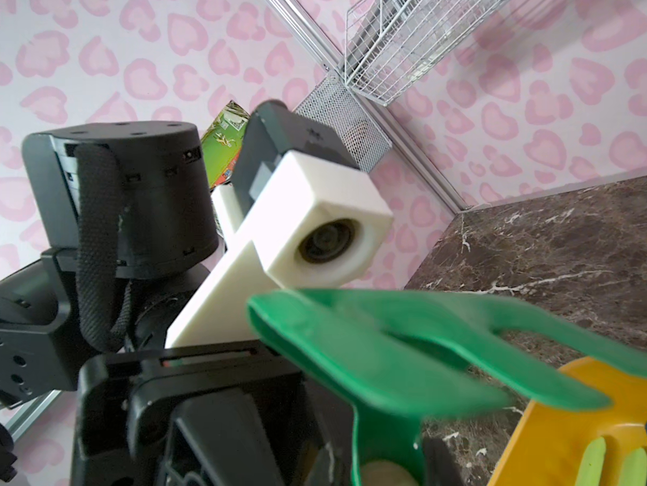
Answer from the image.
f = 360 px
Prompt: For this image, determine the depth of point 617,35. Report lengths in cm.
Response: 38.6 cm.

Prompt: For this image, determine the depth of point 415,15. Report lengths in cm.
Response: 50.0 cm.

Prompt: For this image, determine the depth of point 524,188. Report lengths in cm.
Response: 66.6 cm.

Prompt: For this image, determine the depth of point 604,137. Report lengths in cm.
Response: 47.4 cm.

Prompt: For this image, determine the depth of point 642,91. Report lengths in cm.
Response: 40.2 cm.

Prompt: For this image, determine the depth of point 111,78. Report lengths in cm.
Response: 68.2 cm.

